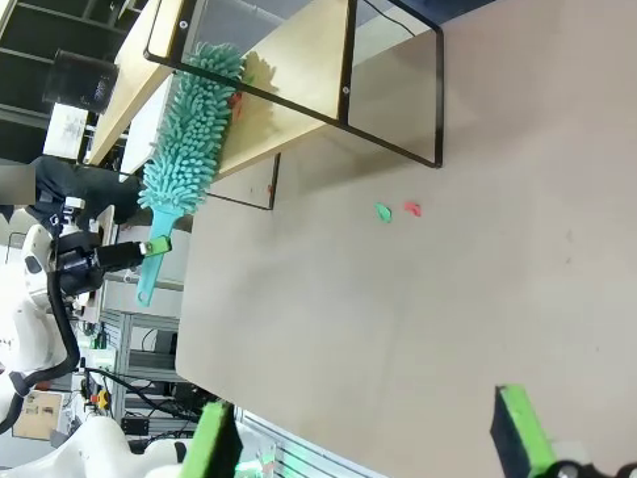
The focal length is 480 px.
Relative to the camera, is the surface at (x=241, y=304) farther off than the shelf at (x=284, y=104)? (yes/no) Yes
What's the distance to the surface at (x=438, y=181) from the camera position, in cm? Around 55.6 centimetres.
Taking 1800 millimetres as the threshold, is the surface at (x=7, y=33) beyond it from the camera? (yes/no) Yes
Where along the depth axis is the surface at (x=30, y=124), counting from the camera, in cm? Depth: 449.9 centimetres.
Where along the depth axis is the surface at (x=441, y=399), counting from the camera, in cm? That's 48.7 centimetres.
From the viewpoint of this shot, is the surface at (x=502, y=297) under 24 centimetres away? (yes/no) No
